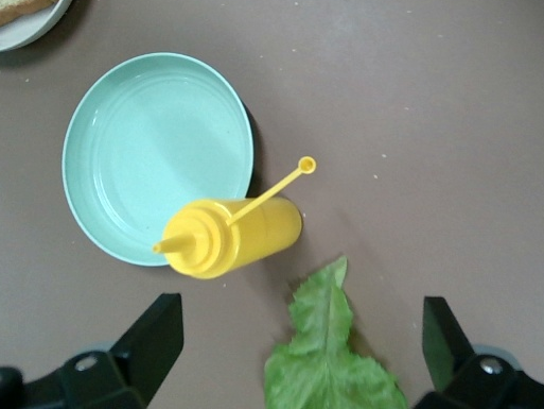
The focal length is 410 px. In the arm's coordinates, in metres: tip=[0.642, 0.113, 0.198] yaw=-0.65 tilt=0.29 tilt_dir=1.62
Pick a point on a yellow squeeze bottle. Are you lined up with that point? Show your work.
Yellow squeeze bottle: pixel (214, 236)
Where the gripper would land: (362, 246)
Offset right in the image: about -0.067 m
Offset up in the image: about 0.022 m
Image right, in the arm's axes = (cos(yaw), sin(yaw)) = (cos(-0.65), sin(-0.65)) = (0.796, -0.605)
Image up, in the arm's axes = (-sin(yaw), cos(yaw)) = (0.605, 0.796)
Move = offset right * image right + offset up * image up = -0.067 * (0.796, -0.605) + 0.022 * (0.605, 0.796) = (-0.040, 0.058) m
Goal = tip + move = (0.642, 0.113) + (-0.040, 0.058) = (0.602, 0.171) m
Length of the move = sqrt((-0.040)^2 + 0.058^2) = 0.070 m
Lined up (within 0.02 m)? 0.070 >= 0.02, so no
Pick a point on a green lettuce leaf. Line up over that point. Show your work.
Green lettuce leaf: pixel (313, 372)
Where the gripper would land: (362, 246)
Offset right in the image: about -0.044 m
Offset up in the image: about -0.105 m
Image right, in the arm's axes = (cos(yaw), sin(yaw)) = (cos(-0.65), sin(-0.65)) = (0.796, -0.605)
Image up, in the arm's axes = (-sin(yaw), cos(yaw)) = (0.605, 0.796)
Move = offset right * image right + offset up * image up = -0.044 * (0.796, -0.605) + (-0.105) * (0.605, 0.796) = (-0.099, -0.057) m
Goal = tip + move = (0.642, 0.113) + (-0.099, -0.057) = (0.543, 0.056) m
Length of the move = sqrt((-0.099)^2 + (-0.057)^2) = 0.114 m
Lined up already (within 0.02 m)? 0.114 >= 0.02, so no
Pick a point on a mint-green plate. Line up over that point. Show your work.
Mint-green plate: pixel (159, 138)
Where the gripper would land: (362, 246)
Offset right in the image: about -0.198 m
Offset up in the image: about 0.103 m
Image right, in the arm's axes = (cos(yaw), sin(yaw)) = (cos(-0.65), sin(-0.65)) = (0.796, -0.605)
Image up, in the arm's axes = (-sin(yaw), cos(yaw)) = (0.605, 0.796)
Move = offset right * image right + offset up * image up = -0.198 * (0.796, -0.605) + 0.103 * (0.605, 0.796) = (-0.095, 0.202) m
Goal = tip + move = (0.642, 0.113) + (-0.095, 0.202) = (0.547, 0.315) m
Length of the move = sqrt((-0.095)^2 + 0.202^2) = 0.223 m
Lined up already (within 0.02 m)? 0.223 >= 0.02, so no
